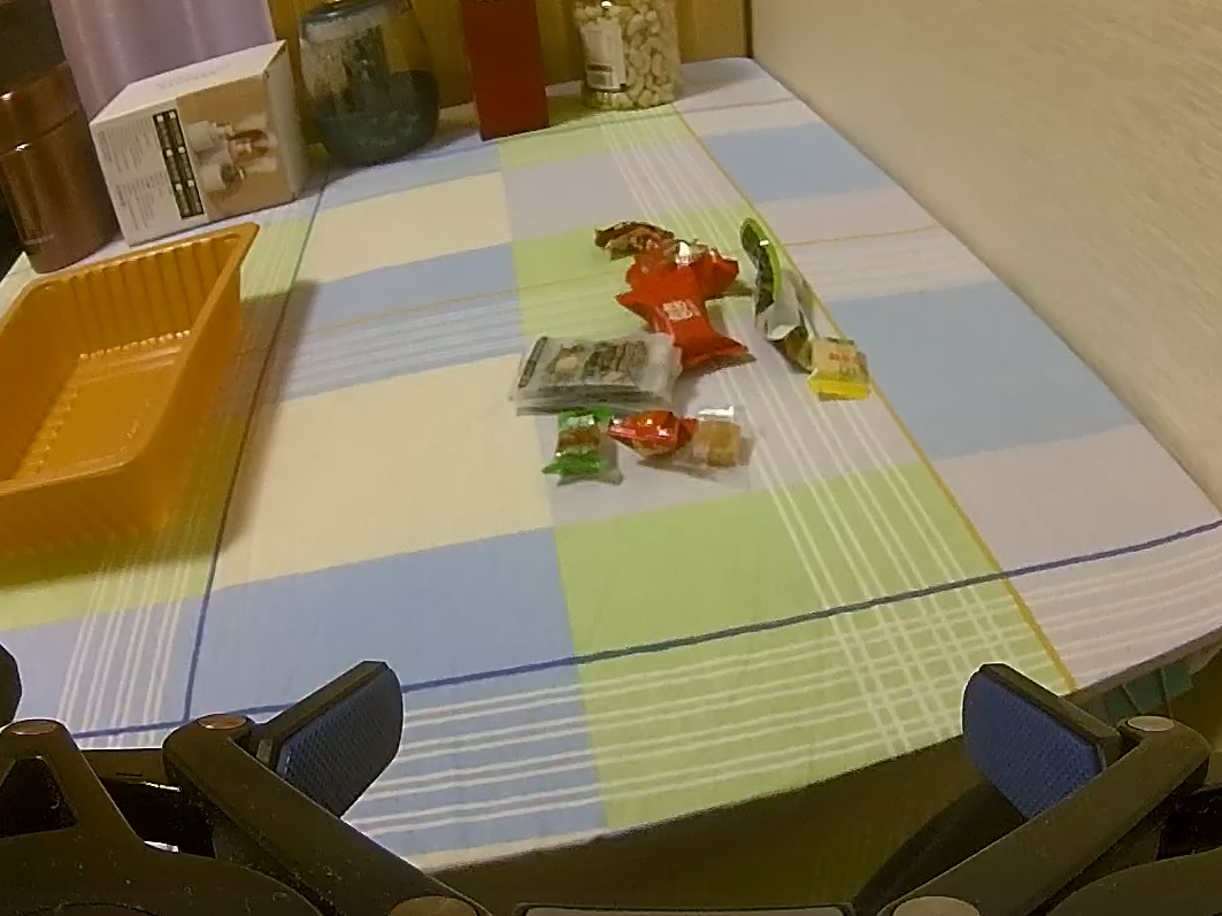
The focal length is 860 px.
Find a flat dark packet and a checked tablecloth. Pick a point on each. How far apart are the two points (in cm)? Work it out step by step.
Flat dark packet: at (594, 371), depth ≈ 42.6 cm
Checked tablecloth: at (410, 461), depth ≈ 42.2 cm
Difference across the image ≈ 10.4 cm
Depth difference = 42.6 - 42.2 = 0.4 cm
Straight-line distance = √(difference across the image² + depth difference²) = √(10.4² + 0.4²) = 10.4 cm
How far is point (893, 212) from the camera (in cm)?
58.2
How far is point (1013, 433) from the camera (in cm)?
39.8
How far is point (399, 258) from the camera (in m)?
0.60
